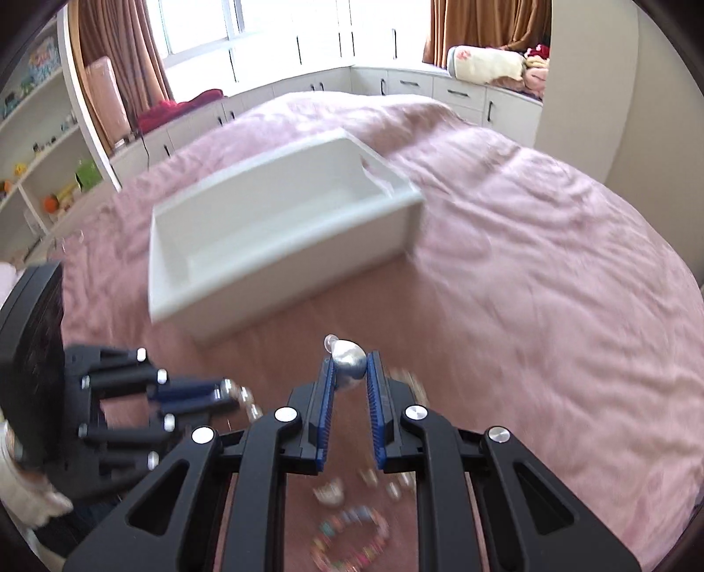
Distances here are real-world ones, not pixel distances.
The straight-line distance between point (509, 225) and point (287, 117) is 76.0 centimetres.
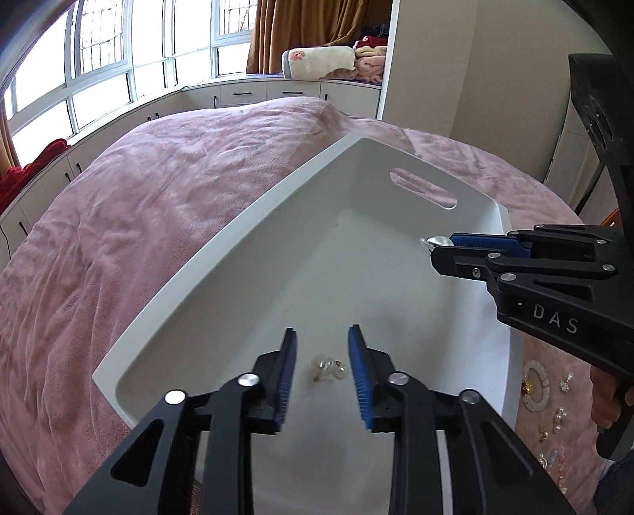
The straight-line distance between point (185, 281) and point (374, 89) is 157.0 centimetres.
